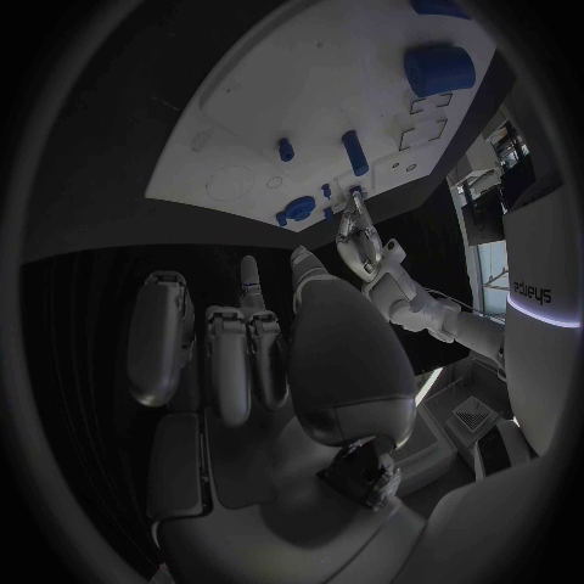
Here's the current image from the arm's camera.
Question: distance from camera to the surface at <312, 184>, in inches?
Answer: 10

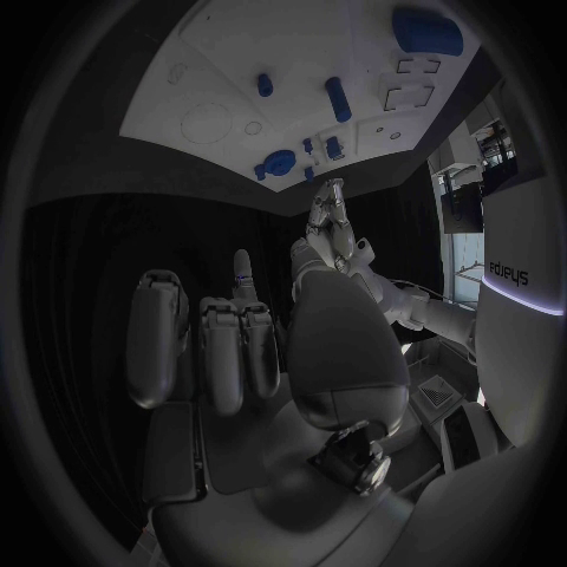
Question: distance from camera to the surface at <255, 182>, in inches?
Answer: 13

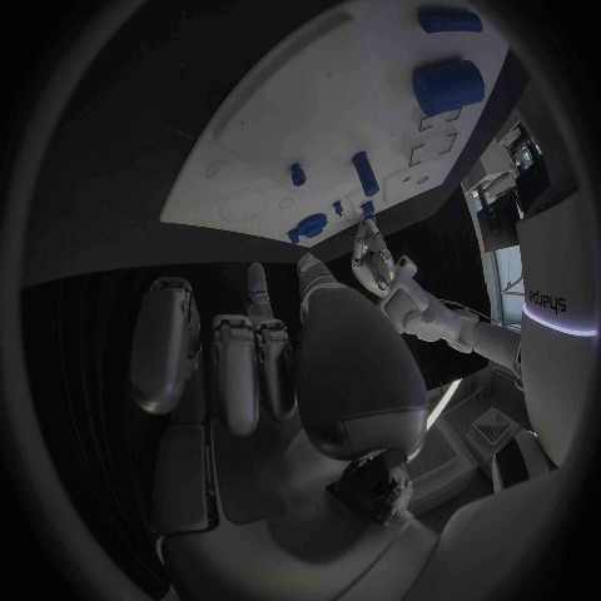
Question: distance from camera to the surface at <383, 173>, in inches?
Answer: 8

